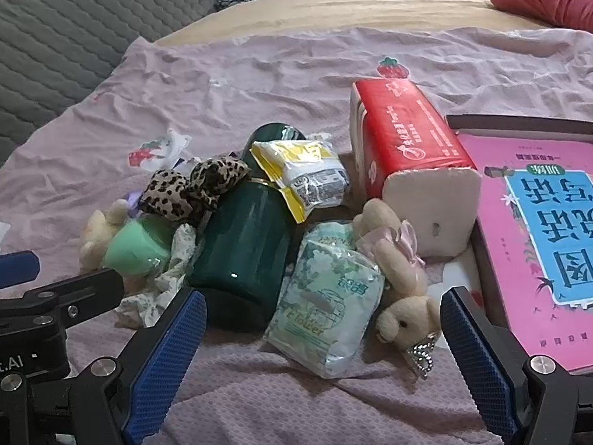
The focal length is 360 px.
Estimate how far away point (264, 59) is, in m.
0.66
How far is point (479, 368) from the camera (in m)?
0.09
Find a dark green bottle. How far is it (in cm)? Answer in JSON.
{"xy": [243, 247], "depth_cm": 23.6}
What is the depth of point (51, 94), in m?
0.59
